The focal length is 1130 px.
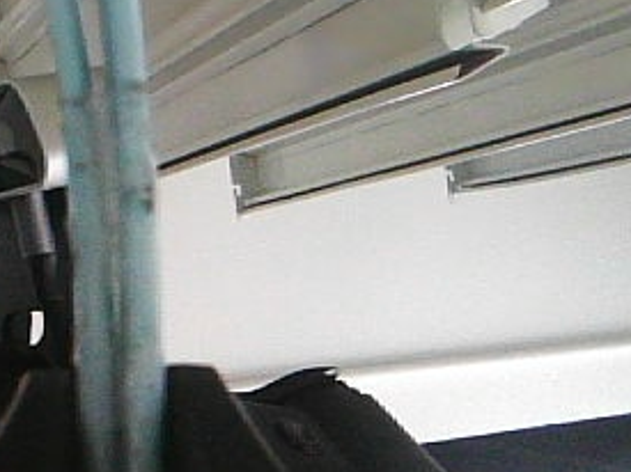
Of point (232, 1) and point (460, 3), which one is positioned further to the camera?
point (232, 1)

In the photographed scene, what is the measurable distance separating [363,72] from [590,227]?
130.1 centimetres

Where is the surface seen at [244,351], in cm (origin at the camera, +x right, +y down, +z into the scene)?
(-9.5, 15.6, 153.3)

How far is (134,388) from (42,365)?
190mm

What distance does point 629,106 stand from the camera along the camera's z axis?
0.86m

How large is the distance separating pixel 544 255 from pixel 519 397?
209 mm

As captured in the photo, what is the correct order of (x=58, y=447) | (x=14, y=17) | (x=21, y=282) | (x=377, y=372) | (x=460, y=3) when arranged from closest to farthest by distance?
(x=58, y=447) → (x=21, y=282) → (x=460, y=3) → (x=14, y=17) → (x=377, y=372)

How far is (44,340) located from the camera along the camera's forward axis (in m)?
0.29

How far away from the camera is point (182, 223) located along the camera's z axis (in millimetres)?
1486

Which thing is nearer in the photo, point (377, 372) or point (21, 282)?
point (21, 282)

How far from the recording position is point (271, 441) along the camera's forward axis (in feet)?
1.08

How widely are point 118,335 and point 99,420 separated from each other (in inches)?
0.45

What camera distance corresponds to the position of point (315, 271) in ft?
5.15

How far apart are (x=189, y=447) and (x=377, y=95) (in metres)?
0.43

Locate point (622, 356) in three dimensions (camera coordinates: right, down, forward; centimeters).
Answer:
(44.9, 17.6, 181.4)

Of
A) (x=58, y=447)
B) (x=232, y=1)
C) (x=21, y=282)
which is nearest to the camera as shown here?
(x=58, y=447)

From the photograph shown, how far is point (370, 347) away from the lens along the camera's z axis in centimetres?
161.9

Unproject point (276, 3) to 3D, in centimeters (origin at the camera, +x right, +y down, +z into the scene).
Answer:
(-2.0, -12.3, 59.6)

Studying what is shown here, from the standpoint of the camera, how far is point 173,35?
2.339 feet

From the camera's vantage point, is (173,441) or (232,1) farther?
(232,1)

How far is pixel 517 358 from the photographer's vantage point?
1729 millimetres

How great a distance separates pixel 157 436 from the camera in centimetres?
10.1

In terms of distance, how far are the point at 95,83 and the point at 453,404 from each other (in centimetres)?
161.4
